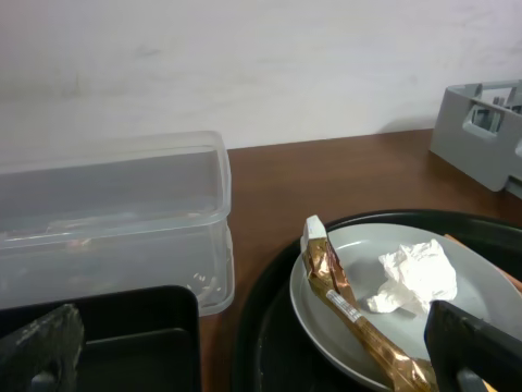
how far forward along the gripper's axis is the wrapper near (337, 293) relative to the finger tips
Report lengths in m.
0.153
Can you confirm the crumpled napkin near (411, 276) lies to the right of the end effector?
yes
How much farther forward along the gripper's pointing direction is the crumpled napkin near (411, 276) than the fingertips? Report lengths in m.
0.163
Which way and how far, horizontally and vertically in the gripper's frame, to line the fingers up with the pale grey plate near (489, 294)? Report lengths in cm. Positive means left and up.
[-20.4, -13.9]
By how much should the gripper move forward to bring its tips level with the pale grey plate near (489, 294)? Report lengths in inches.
6.6
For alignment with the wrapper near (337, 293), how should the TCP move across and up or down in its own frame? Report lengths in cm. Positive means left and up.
[-6.6, -12.5]
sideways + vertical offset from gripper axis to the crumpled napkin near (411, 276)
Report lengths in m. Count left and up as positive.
[-0.128, -0.115]
